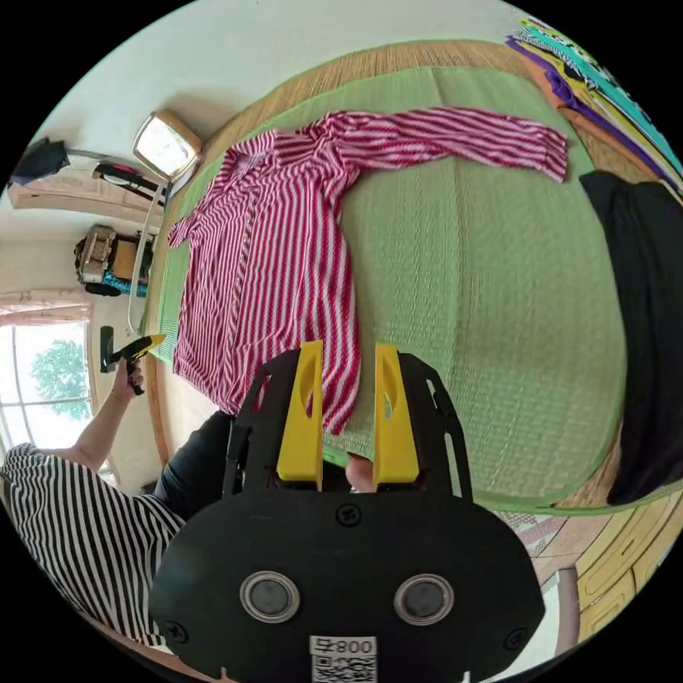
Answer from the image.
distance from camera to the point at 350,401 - 0.215 m.
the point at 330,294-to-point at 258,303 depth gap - 0.062 m.
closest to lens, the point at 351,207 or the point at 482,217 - The point at 482,217.
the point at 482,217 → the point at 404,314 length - 0.123 m.
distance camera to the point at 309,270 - 0.238 m.
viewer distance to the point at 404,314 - 0.196 m.
